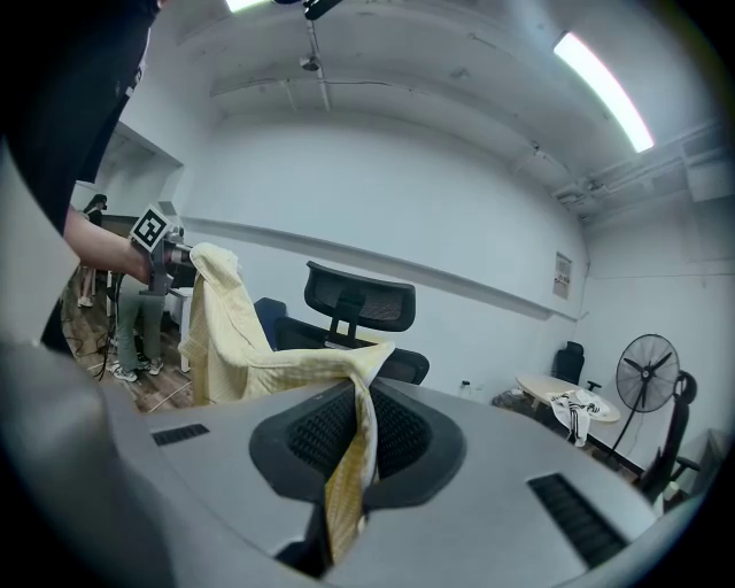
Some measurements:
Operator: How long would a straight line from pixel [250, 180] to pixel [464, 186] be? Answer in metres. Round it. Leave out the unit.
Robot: 2.3
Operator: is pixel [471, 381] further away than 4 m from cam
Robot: no
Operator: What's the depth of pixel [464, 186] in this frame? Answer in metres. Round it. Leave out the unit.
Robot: 1.5
